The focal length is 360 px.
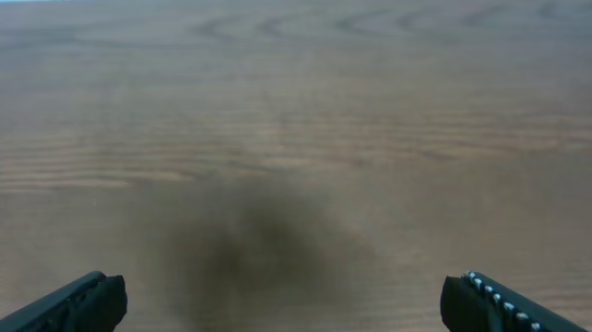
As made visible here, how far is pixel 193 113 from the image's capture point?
0.399m

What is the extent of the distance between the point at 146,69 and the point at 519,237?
450 millimetres

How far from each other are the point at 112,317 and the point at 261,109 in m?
0.338

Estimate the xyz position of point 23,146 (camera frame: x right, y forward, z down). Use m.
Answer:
(-0.285, 0.359, -0.021)

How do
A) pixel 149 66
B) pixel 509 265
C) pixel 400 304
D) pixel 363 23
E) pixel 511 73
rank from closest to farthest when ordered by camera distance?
pixel 400 304 → pixel 509 265 → pixel 149 66 → pixel 511 73 → pixel 363 23

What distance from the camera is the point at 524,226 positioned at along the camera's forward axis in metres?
0.341

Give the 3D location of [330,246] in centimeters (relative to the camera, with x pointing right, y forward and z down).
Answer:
(3.1, 31.7, 7.2)

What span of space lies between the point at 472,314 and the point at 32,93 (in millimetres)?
490

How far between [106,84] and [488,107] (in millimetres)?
462

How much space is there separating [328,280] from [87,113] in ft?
1.040

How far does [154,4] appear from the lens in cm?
51.7

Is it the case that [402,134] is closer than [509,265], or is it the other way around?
[509,265]

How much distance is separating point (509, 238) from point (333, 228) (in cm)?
16.6

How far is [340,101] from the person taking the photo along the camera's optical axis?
42.3cm

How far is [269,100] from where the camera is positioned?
41.7 cm

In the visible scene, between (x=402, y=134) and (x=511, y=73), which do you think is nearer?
(x=402, y=134)

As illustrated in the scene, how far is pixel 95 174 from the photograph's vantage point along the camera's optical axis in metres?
0.344

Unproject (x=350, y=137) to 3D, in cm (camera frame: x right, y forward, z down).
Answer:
(5.9, 39.2, -3.1)

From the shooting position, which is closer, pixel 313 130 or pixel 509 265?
pixel 509 265

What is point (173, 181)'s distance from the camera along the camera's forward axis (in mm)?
346

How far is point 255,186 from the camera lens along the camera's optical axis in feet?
1.143

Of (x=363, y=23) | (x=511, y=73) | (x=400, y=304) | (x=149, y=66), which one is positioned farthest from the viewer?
(x=363, y=23)

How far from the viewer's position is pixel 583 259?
12.83 inches
